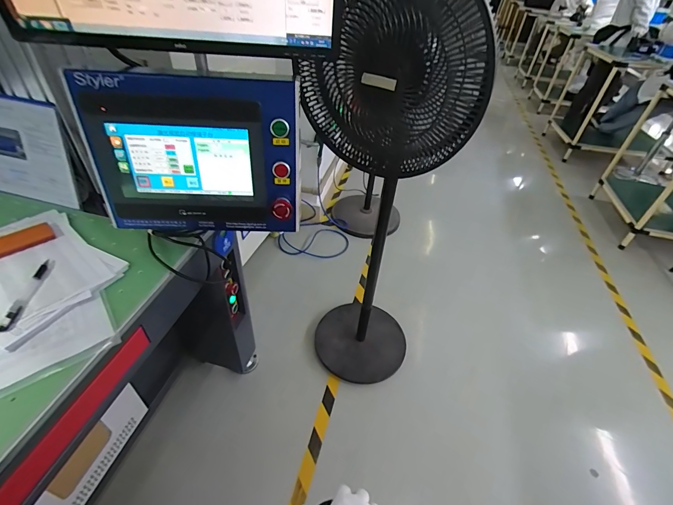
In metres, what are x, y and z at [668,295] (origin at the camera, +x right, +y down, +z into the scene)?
(1.743, 0.228, 1.775)

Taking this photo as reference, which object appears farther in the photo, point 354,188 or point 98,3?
point 354,188

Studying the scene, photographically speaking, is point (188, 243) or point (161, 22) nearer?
point (161, 22)

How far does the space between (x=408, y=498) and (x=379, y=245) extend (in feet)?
2.481

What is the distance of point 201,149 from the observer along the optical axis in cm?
55.7

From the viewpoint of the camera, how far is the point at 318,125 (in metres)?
0.753

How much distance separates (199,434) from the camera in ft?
3.697

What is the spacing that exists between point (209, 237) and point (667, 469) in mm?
1600

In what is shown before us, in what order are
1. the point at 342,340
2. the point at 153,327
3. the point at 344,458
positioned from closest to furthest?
the point at 153,327
the point at 344,458
the point at 342,340

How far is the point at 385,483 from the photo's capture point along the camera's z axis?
1.029m

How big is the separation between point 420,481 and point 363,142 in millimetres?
1002

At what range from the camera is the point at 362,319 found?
4.189ft

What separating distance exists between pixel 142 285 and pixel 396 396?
953 mm

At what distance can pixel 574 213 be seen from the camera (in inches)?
85.52

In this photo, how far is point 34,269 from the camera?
0.611m

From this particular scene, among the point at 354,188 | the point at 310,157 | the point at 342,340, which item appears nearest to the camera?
the point at 342,340

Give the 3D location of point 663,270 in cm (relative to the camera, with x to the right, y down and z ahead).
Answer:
(175.2, 9.6, 181.0)

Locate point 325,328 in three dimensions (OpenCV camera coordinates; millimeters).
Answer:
(-44, 315, 1408)

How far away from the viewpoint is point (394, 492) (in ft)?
3.325

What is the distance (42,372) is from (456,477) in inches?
43.01

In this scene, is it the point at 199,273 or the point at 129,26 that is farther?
the point at 199,273

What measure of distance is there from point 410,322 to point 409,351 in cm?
12.0

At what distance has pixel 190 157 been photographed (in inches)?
22.15
